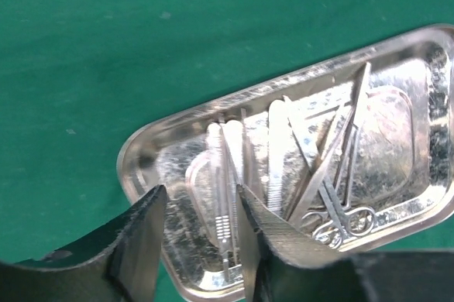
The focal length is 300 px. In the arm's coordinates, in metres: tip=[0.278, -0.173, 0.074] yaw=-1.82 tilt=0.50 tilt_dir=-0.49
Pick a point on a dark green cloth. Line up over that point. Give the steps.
Dark green cloth: at (91, 45)
Where the gripper would land: (193, 144)
Offset right in the image ≈ -0.056 m
Offset up in the image ≈ 0.064 m
Image right, in the arm's axes = (cos(yaw), sin(yaw)) = (cos(-1.82), sin(-1.82)) = (-0.247, -0.969)
Image up, in the arm's axes = (-sin(yaw), cos(yaw)) = (0.969, -0.247)
Move = offset right * image right + offset up * image up = -0.056 * (-0.247, -0.969) + 0.064 * (0.969, -0.247) = (0.076, 0.038) m
New position = tip + move = (0.278, -0.173) + (0.076, 0.038) = (0.354, -0.135) m
Distance to move = sqrt(0.076^2 + 0.038^2) = 0.085 m
Lined up to begin with (within 0.02 m)? 0.085 >= 0.02, so no
